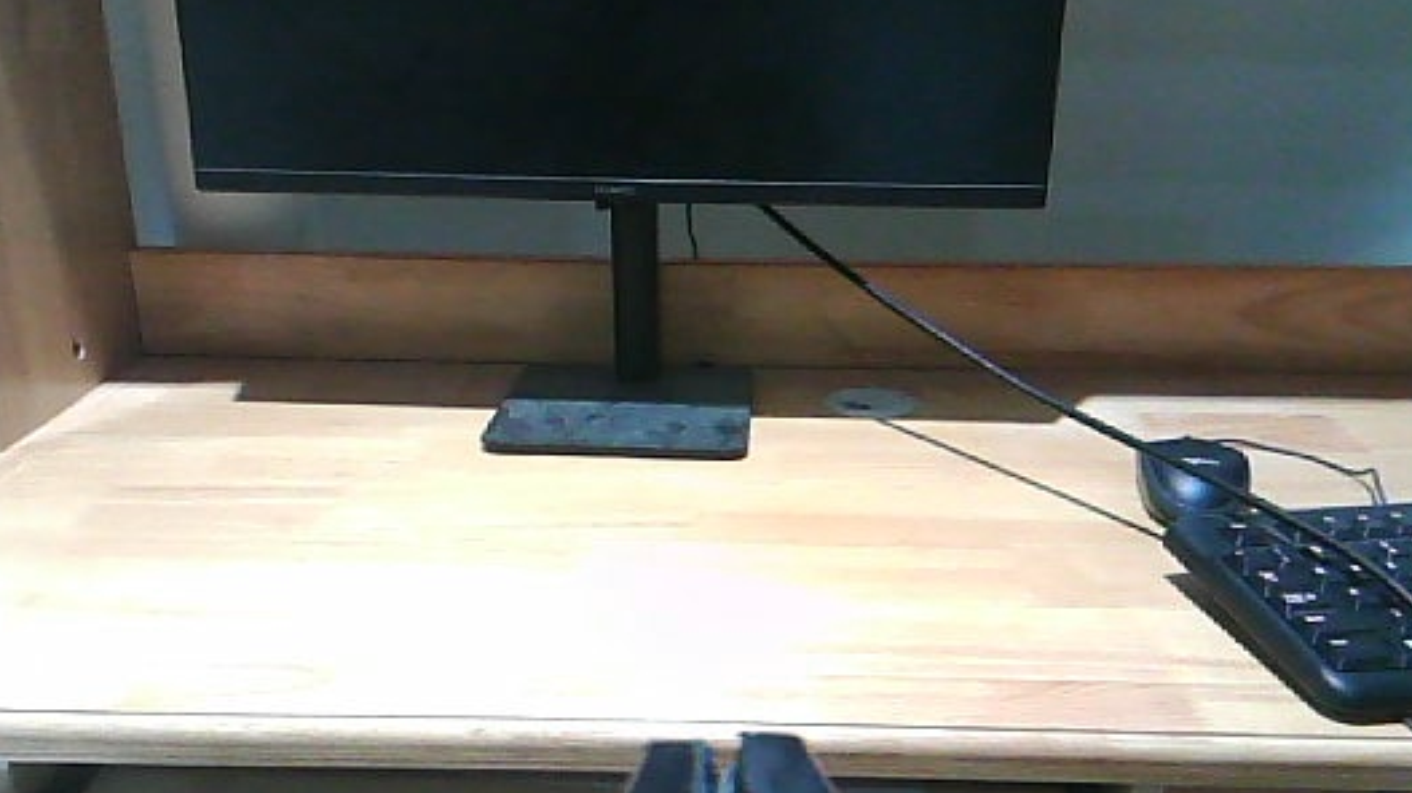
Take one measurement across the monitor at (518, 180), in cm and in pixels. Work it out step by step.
True span ≈ 53.2 cm
Edge pixels: (196, 180), (1046, 180)
Apparent span = 1046 − 196 = 850 px
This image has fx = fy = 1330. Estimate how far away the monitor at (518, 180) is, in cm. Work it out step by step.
Depth = focal length × true span ÷ apparent span = 1330 × 53.2 ÷ 850 = 83.2 cm
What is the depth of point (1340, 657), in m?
0.574
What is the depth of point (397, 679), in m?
0.593
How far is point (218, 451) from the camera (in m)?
0.849
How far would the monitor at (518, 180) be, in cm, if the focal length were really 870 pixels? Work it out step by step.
Depth = focal length × true span ÷ apparent span = 870 × 53.2 ÷ 850 = 54.5 cm
